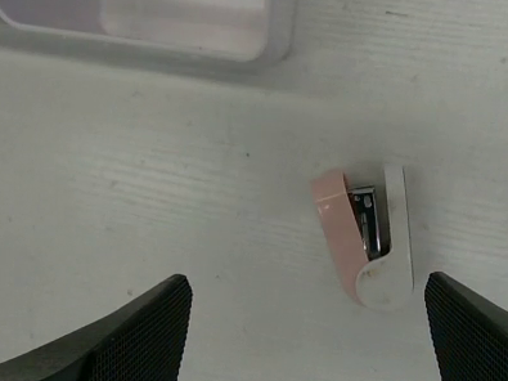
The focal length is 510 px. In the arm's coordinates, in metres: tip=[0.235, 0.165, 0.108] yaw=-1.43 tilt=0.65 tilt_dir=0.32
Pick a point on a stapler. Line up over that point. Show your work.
Stapler: at (363, 234)
Going straight down, the gripper lands at: (333, 212)
Gap right in the picture ≈ 0.014 m
Gap up in the picture ≈ -0.010 m
Picture right, in the arm's axes = (cos(yaw), sin(yaw)) = (cos(-1.43), sin(-1.43)) = (0.140, -0.990)
Picture up, in the arm's axes = (-sin(yaw), cos(yaw)) = (0.990, 0.140)
Move = gap right × picture right + gap up × picture up = 0.014 × (0.140, -0.990) + (-0.010) × (0.990, 0.140) = (-0.008, -0.015) m
New position = tip + move = (0.235, 0.165) + (-0.008, -0.015) = (0.227, 0.150) m
Distance to move = √((-0.008)² + (-0.015)²) = 0.017 m
Lined up before moving (within 0.02 m)? 0.017 < 0.02, so yes
